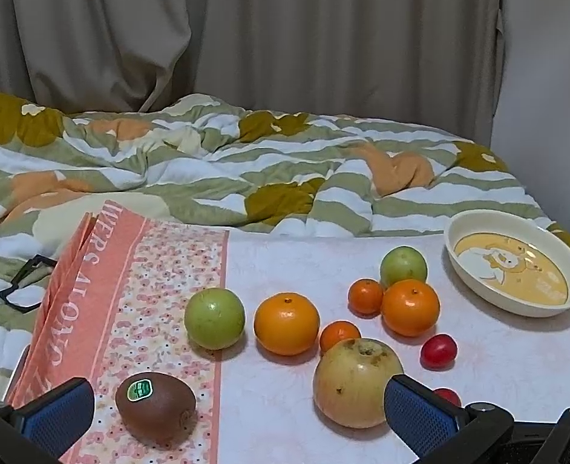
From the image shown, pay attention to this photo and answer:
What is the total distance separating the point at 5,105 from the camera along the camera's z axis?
1052 millimetres

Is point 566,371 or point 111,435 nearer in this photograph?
point 111,435

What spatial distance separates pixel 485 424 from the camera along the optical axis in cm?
8.9

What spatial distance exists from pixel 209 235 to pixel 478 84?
1.37 m

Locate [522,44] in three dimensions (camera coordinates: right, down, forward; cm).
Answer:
(80.3, -64.0, 127.4)

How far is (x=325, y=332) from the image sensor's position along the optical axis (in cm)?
39.2

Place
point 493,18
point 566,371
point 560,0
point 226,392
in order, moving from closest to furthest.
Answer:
point 226,392 < point 566,371 < point 560,0 < point 493,18

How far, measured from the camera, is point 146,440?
31.4 centimetres

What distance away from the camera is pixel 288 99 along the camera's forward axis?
1.63 metres

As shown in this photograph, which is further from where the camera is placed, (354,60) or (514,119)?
(354,60)

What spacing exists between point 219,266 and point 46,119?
2.829 ft

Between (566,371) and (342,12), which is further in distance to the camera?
(342,12)

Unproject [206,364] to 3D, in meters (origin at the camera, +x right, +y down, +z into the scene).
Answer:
(-0.069, 0.117, 0.385)

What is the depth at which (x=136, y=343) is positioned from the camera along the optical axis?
0.40 m

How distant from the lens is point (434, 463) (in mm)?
74

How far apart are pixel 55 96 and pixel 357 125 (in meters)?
1.03

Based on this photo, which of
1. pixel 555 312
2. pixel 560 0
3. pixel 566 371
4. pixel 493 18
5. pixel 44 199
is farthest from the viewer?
pixel 493 18

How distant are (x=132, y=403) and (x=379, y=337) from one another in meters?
0.24

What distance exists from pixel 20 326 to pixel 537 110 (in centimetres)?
149.6

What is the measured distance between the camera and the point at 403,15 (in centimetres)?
143.8

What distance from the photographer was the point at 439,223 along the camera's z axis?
98.8cm

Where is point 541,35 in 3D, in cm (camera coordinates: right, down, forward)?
(81.8, -63.4, 116.4)

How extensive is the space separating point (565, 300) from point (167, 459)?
1.574ft
